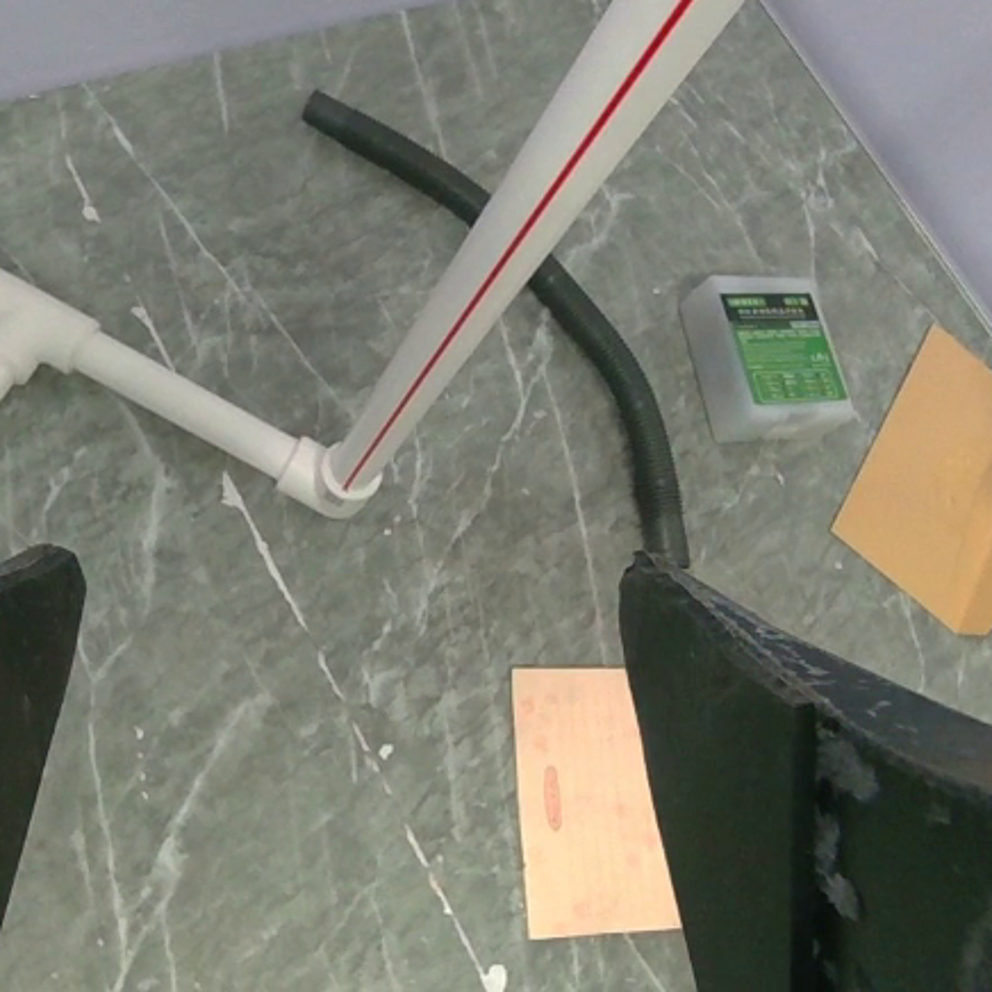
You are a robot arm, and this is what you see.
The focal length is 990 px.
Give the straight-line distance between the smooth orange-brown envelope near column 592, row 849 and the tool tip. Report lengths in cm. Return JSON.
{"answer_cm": 44.9}
